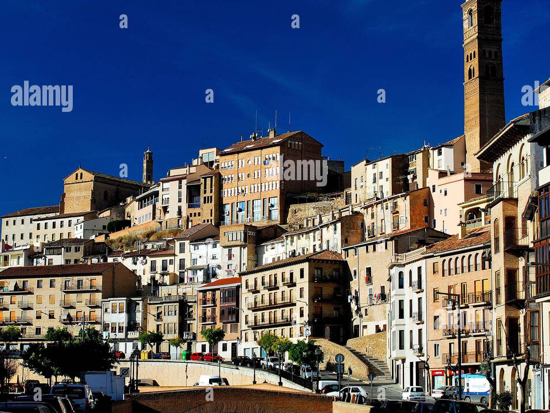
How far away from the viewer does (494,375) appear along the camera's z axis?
70483 mm

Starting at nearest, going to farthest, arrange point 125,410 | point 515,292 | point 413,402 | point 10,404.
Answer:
point 10,404 → point 413,402 → point 125,410 → point 515,292

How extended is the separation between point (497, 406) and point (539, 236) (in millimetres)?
11145

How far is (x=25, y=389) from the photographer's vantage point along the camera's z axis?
248 ft

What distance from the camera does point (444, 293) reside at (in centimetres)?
7450

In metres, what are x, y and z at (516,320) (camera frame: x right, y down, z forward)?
(16.22, 7.68, 67.49)

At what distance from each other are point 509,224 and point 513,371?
983 cm

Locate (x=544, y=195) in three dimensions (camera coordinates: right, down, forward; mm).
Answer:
(15576, -645, 57963)

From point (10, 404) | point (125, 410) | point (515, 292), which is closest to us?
point (10, 404)

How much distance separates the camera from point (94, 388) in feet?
215

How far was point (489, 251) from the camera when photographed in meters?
78.8

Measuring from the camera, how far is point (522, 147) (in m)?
69.0

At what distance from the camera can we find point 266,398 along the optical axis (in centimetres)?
6620

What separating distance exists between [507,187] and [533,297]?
45.6 ft

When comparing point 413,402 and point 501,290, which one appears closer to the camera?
point 413,402

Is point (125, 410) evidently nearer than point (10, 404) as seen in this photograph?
No

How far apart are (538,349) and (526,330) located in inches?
158

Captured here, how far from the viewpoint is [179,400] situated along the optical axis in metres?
66.3

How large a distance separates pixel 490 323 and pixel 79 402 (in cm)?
3995

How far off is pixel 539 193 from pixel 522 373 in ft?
40.4

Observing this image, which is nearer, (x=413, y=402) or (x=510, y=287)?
(x=413, y=402)

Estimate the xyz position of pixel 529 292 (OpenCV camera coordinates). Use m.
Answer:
(16.03, 5.39, 63.23)

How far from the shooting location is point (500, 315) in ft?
225
